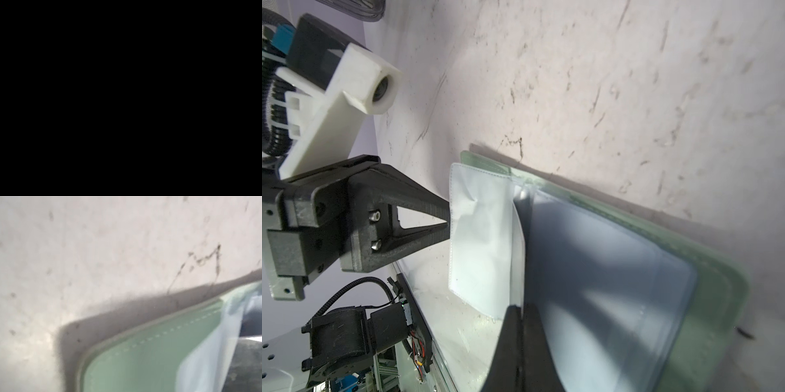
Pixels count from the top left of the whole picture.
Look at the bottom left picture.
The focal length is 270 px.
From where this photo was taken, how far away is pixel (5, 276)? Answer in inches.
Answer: It's 2.0 inches away.
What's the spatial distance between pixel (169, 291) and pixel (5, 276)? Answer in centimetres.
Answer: Approximately 4.6 centimetres.
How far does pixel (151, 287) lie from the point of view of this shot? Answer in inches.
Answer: Depth: 3.0 inches.
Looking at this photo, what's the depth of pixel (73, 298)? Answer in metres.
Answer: Close to 0.062 metres.
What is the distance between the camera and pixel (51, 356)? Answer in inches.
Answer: Roughly 2.5 inches from the viewpoint.
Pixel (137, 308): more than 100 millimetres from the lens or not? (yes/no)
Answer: no
